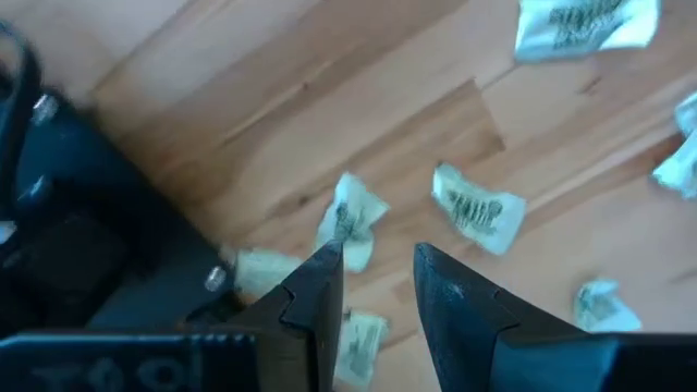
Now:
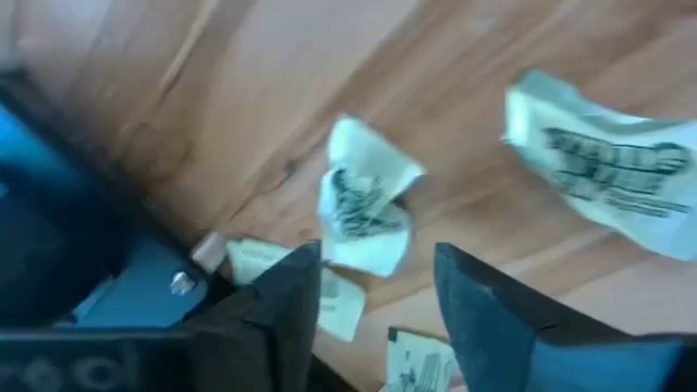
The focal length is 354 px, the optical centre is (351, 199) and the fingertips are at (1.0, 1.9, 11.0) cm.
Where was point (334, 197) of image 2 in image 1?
[335, 222]
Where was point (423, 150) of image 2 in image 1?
[389, 196]
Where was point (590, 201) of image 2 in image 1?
[465, 227]
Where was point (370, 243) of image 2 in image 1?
[351, 251]
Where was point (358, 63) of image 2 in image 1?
[362, 147]
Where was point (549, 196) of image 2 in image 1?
[446, 224]
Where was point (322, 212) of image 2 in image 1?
[324, 231]
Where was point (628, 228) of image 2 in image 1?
[480, 240]
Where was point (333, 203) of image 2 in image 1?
[334, 225]
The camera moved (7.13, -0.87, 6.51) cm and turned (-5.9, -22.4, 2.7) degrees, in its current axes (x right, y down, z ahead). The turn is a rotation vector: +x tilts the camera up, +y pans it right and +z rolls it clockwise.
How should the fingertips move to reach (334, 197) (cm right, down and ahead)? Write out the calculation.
Same point in image 1: (335, 222)
Lens distortion: small
Without the rotation = (335, 222) rotated by (5.9, 22.4, -2.7) degrees = (479, 183)
Disparity in x = 479 − 334 = 145 px
Pixels from centre = 479 − 351 = 128 px
Depth = (focal length × move right − pixels from centre × move ahead) / disparity = (354 × 7.13 − 128 × 6.51) / 145 = (2524.02 − 833.28) / 145 = 1690.74 / 145 = 11.7 cm
Right of the camera = (x − centre x) × depth / focal length = (334 − 351) × 11.7 / 354 = -0.6 cm
Down from the camera = (y − centre y) × depth / focal length = (197 − 199) × 11.7 / 354 = -0.1 cm
Offset = (right, down, depth) − fingertips = (-0.6, -0.1, 11.7) − (1.0, 1.9, 11.0) = (-1.6, -2.0, 0.7) cm
Between the fingers? maybe
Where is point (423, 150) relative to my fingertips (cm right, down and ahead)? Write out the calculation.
Same point in image 1: (389, 196)
Lens distortion: small
Without the rotation = (389, 196) rotated by (5.9, 22.4, -2.7) degrees = (543, 150)
Disparity in x = 543 − 423 = 120 px
Pixels from centre = 543 − 351 = 192 px
Depth = (focal length × move right − pixels from centre × move ahead) / disparity = (354 × 7.13 − 192 × 6.51) / 120 = (2524.02 − 1249.92) / 120 = 1274.1 / 120 = 10.6 cm
Right of the camera = (x − centre x) × depth / focal length = (423 − 351) × 10.6 / 354 = 2.2 cm
Down from the camera = (y − centre y) × depth / focal length = (150 − 199) × 10.6 / 354 = -1.5 cm
Offset = (right, down, depth) − fingertips = (2.2, -1.5, 10.6) − (1.0, 1.9, 11.0) = (1.2, -3.4, -0.4) cm
Between the fingers? no
